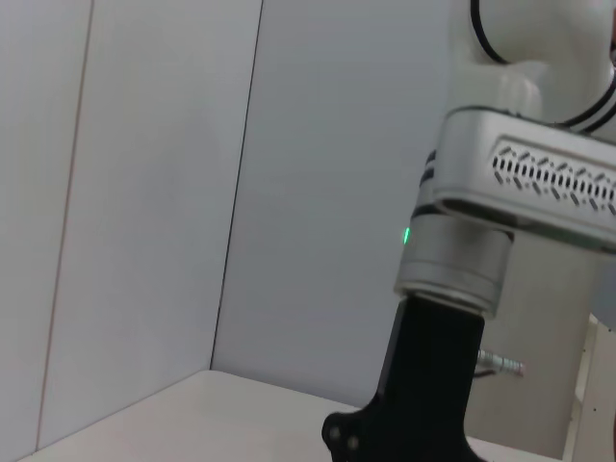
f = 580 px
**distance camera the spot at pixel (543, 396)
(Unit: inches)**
I'd estimate 68 inches.

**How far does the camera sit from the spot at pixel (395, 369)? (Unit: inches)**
The camera is 14 inches from the spot at pixel (395, 369).

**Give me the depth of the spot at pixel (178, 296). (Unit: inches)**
Close to 32 inches.

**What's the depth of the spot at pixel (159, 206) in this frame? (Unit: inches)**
The camera is 29 inches from the spot at pixel (159, 206).

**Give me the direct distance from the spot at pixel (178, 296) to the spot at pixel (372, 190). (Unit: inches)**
About 13 inches, straight-line.

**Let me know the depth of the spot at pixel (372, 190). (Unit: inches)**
Approximately 35 inches.

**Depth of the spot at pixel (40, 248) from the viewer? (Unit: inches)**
Looks like 22 inches.

